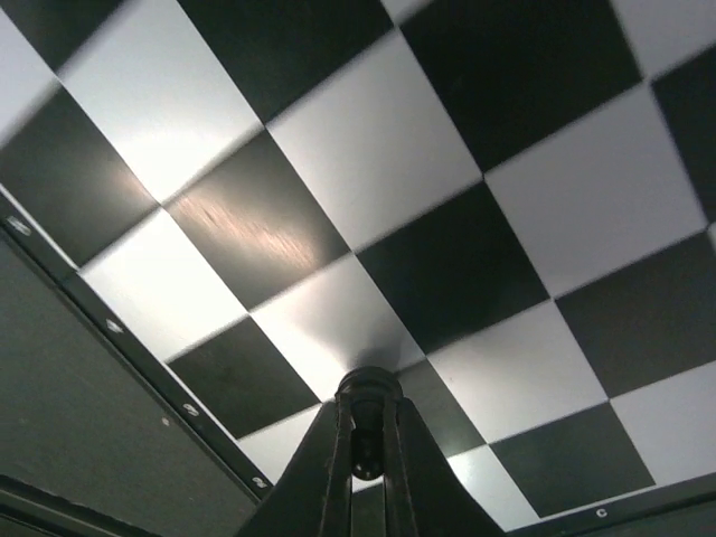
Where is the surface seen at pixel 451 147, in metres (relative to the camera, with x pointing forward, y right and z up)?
(0.085, 0.019, 0.024)

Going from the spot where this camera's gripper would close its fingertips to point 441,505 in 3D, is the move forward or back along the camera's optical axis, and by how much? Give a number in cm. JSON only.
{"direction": "back", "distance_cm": 4.2}

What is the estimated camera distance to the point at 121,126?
93 mm

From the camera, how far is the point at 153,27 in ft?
0.28

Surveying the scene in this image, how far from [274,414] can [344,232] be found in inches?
2.26

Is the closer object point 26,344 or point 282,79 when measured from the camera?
point 282,79

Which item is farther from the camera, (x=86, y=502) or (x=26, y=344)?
(x=86, y=502)

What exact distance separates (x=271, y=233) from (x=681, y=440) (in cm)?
11.1

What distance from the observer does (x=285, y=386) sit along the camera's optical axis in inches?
4.56

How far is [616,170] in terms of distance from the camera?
0.08 m

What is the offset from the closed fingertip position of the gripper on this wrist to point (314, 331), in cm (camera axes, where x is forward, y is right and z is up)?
(1.2, -1.2, 1.8)

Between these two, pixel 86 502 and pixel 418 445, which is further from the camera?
pixel 86 502

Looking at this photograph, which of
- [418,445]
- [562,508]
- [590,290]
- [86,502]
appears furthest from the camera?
[86,502]

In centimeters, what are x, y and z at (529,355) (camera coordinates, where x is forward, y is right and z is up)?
(10.2, 4.1, -2.0)

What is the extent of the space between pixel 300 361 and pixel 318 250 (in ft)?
0.10

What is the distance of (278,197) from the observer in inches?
3.72

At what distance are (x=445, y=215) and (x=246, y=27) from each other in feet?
0.17

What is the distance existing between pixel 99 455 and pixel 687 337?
18.6cm

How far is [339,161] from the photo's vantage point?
8.9 centimetres

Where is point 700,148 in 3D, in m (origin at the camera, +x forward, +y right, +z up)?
(0.079, 0.063, 0.022)

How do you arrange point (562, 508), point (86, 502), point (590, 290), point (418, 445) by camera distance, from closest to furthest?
1. point (418, 445)
2. point (590, 290)
3. point (562, 508)
4. point (86, 502)

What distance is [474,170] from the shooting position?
8.6 cm

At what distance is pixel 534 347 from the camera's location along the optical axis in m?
0.10

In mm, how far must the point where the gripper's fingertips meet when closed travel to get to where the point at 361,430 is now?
6

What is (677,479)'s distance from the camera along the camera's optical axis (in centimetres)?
11.1

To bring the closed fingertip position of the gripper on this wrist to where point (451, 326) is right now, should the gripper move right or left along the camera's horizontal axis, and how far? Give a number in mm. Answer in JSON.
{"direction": "right", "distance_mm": 20}

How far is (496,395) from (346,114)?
0.245 ft
